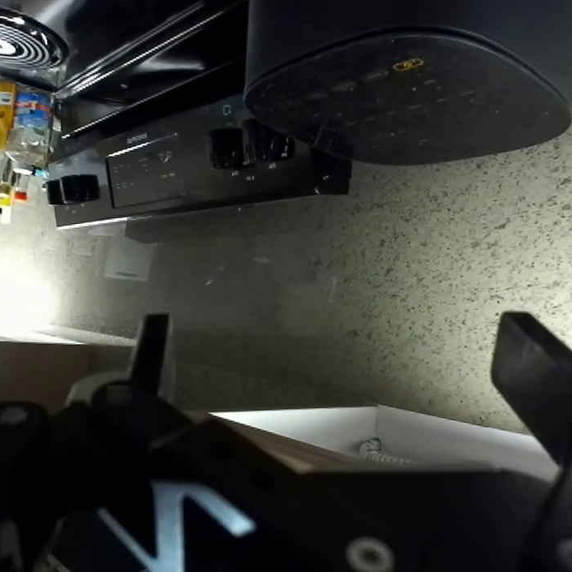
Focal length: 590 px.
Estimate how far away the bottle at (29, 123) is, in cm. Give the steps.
True span ≈ 16.8 cm
Opposite edges: (25, 171), (33, 90)
Span in pixels = √((33 − 25)² + (171 − 90)²) = 81 px
Distance = focal length × true span / span in pixels = 590 × 16.8 / 81 = 122.4 cm
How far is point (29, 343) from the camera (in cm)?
119.5
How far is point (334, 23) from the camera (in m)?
0.451
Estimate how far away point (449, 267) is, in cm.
66.5
